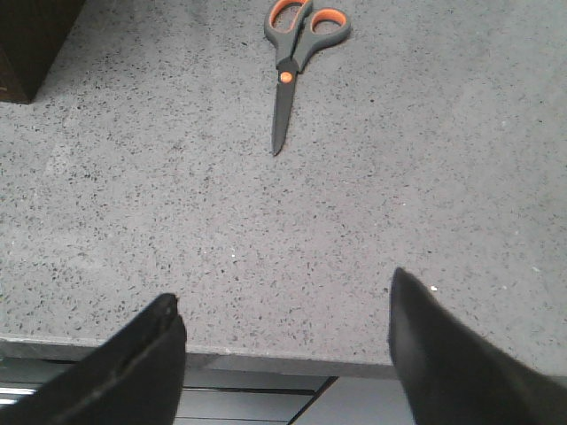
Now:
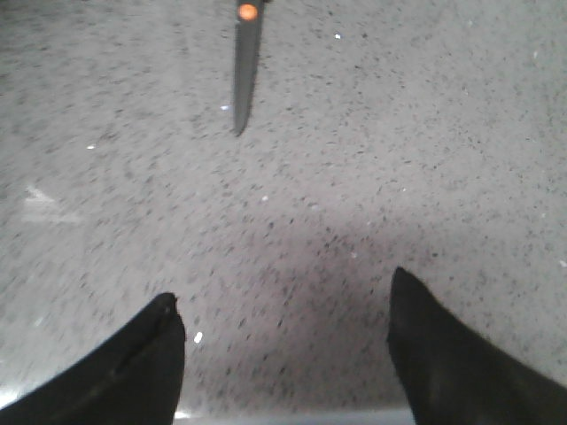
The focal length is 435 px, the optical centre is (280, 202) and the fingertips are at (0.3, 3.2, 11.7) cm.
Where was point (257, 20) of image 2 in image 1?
[292, 84]
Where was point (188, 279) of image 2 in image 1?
[232, 248]
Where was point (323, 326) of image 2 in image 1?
[338, 294]
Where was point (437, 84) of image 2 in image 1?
[428, 136]
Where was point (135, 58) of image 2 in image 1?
[201, 101]
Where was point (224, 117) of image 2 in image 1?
[265, 143]
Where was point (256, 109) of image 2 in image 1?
[289, 140]
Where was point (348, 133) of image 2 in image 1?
[360, 162]
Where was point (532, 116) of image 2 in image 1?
[503, 164]
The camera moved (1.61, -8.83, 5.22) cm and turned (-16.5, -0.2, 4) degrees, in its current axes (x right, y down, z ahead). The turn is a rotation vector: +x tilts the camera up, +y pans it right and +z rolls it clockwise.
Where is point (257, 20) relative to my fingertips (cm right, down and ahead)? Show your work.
Same point in image 1: (292, 84)
Lens distortion: small
With the camera's turn undone = (292, 84) rotated by (16.5, 0.2, -4) degrees = (281, -67)
Disparity in y = -67 - 20 = -87 px
Pixels from centre = -67 - 202 = -269 px
Depth = (focal length * move down - pixels from centre * move ahead) / disparity = (435 * (-8.83) - (-269) * 5.22) / (-87) = (-3841.05 - (-1404.18)) / (-87) = -2436.87 / (-87) = 28.0 cm
Right of the camera = (x - centre x) * depth / focal length = (257 - 280) * 28.0 / 435 = -1.5 cm
Down from the camera = (y - centre y) * depth / focal length = (20 - 202) * 28.0 / 435 = -11.7 cm
From the fingertips = (right, down, depth) - fingertips = (-1.5, -11.7, 28.0) - (0.3, 3.2, 11.7) = (-1.8, -14.9, 16.3) cm
Between the fingers? no
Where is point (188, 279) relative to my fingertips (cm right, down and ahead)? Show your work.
Same point in image 1: (232, 248)
Lens distortion: small
With the camera's turn undone = (232, 248) rotated by (16.5, 0.2, -4) degrees = (232, 125)
Disparity in y = 125 - 279 = -154 px
Pixels from centre = 125 - 202 = -77 px
Depth = (focal length * move down - pixels from centre * move ahead) / disparity = (435 * (-8.83) - (-77) * 5.22) / (-154) = (-3841.05 - (-401.94)) / (-154) = -3439.11 / (-154) = 22.3 cm
Right of the camera = (x - centre x) * depth / focal length = (188 - 280) * 22.3 / 435 = -4.7 cm
Down from the camera = (y - centre y) * depth / focal length = (279 - 202) * 22.3 / 435 = 3.9 cm
From the fingertips = (right, down, depth) - fingertips = (-4.7, 3.9, 22.3) - (0.3, 3.2, 11.7) = (-5.0, 0.7, 10.6) cm
Between the fingers? no
